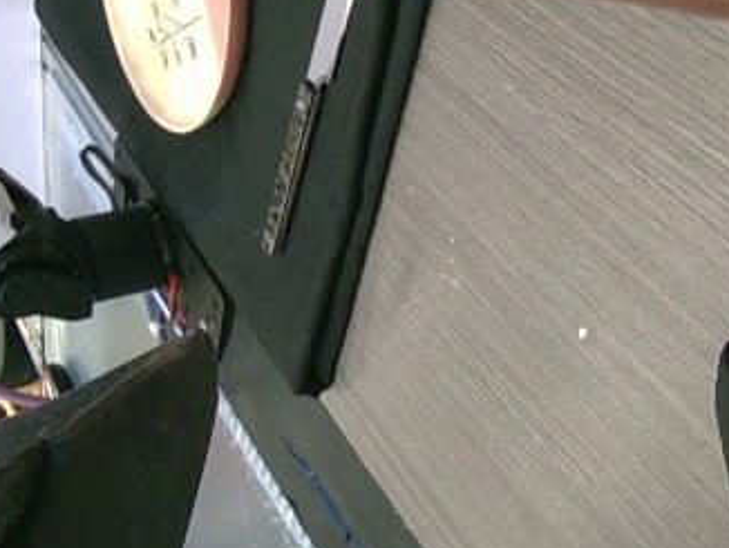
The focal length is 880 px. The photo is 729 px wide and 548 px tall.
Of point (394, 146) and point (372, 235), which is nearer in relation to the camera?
point (394, 146)

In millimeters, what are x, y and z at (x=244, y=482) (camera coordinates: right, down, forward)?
(-85, 151, 654)

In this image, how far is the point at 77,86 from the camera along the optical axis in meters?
0.763

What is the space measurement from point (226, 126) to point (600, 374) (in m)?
0.293

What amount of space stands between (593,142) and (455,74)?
3.06 inches

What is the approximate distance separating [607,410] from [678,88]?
0.123 meters

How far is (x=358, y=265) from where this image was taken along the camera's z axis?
0.442m

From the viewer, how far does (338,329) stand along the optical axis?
1.549 ft

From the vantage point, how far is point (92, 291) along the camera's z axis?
61.7 cm

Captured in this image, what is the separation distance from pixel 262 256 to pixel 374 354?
3.99 inches

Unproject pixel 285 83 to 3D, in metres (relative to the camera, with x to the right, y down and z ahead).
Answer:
(-0.040, -0.098, 0.457)

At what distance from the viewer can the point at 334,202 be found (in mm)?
430

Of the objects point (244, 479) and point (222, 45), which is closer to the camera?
point (222, 45)

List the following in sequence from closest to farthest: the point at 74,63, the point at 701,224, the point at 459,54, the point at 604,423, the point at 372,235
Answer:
the point at 701,224
the point at 604,423
the point at 459,54
the point at 372,235
the point at 74,63

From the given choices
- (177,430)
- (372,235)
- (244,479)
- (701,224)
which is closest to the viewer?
(177,430)

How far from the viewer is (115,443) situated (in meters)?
0.115

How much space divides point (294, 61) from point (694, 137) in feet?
0.777

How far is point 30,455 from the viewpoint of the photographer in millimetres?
97

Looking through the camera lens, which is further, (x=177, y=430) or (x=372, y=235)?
(x=372, y=235)

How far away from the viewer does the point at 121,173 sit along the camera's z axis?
0.694 m

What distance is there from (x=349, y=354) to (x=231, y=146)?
146 millimetres

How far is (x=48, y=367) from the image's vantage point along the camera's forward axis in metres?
1.068

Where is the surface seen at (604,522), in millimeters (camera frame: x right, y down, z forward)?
(93, 96, 332)
